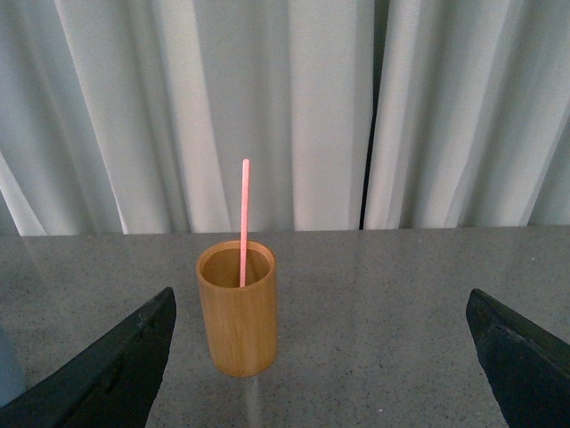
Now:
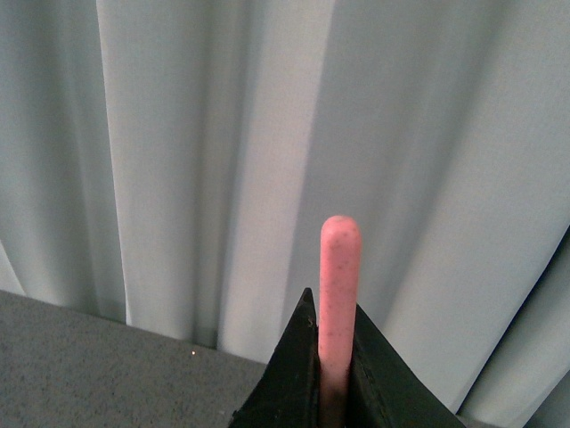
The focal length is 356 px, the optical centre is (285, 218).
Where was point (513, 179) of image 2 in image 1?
[320, 59]
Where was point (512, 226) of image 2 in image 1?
[330, 87]
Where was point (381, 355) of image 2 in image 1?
on the gripper
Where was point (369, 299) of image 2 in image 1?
[278, 168]
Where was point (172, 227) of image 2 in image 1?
[138, 147]
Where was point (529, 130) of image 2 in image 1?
[317, 29]
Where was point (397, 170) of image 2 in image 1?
[264, 74]
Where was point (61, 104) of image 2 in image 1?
[41, 84]
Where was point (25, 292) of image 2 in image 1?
[46, 232]
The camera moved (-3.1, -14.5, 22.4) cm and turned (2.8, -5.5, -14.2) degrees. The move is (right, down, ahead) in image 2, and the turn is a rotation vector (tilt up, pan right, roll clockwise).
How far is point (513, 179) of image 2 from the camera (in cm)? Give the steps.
Match in image 1: (320, 59)
Lens distortion: small
Without the rotation = (320, 59) rotated by (-2.8, 5.5, 14.2) degrees = (390, 94)
Disparity in x = 390 - 513 = -123 px
Pixels from centre = 390 - 285 = 105 px
Depth = (focal length * move right - pixels from centre * move ahead) / disparity = (356 * (-3.1) - 105 * 22.4) / (-123) = (-1103.6 - 2352) / (-123) = -3455.6 / (-123) = 28.1 cm
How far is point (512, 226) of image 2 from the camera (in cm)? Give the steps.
Match in image 1: (330, 87)
Lens distortion: small
Without the rotation = (330, 87) rotated by (-2.8, 5.5, 14.2) degrees = (393, 123)
Disparity in x = 393 - 512 = -119 px
Pixels from centre = 393 - 285 = 108 px
Depth = (focal length * move right - pixels from centre * move ahead) / disparity = (356 * (-3.1) - 108 * 22.4) / (-119) = (-1103.6 - 2419.2) / (-119) = -3522.8 / (-119) = 29.6 cm
